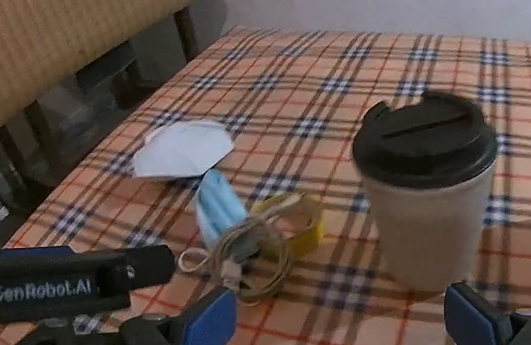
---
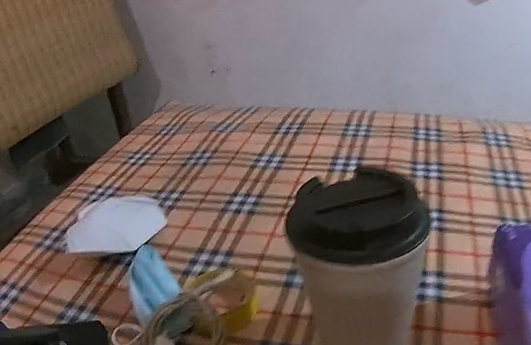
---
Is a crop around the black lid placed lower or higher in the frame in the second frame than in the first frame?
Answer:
lower
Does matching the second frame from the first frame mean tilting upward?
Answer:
yes
